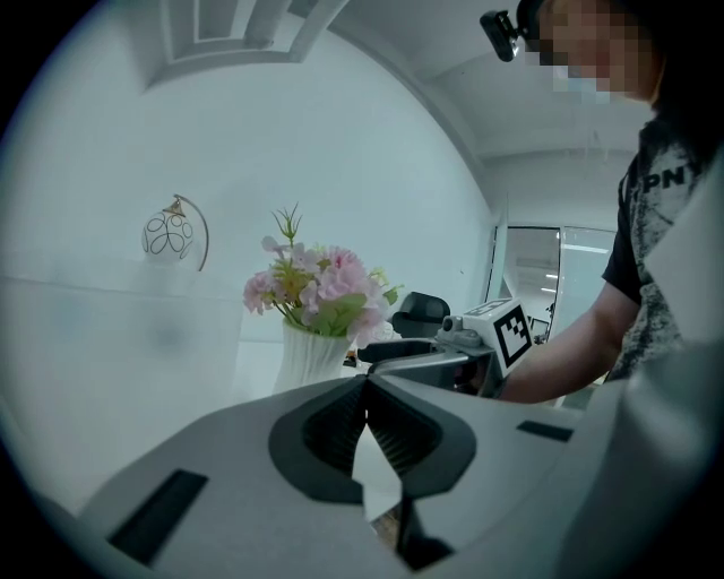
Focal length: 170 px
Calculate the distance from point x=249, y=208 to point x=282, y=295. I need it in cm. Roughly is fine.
53 cm

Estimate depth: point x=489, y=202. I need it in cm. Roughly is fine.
182 cm

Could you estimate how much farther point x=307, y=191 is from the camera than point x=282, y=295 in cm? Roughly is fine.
44 cm

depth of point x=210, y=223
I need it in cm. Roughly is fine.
40 cm

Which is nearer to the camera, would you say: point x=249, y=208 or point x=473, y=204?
point x=249, y=208

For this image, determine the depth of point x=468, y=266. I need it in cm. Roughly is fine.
155 cm

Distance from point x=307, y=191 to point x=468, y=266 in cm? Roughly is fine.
161 cm

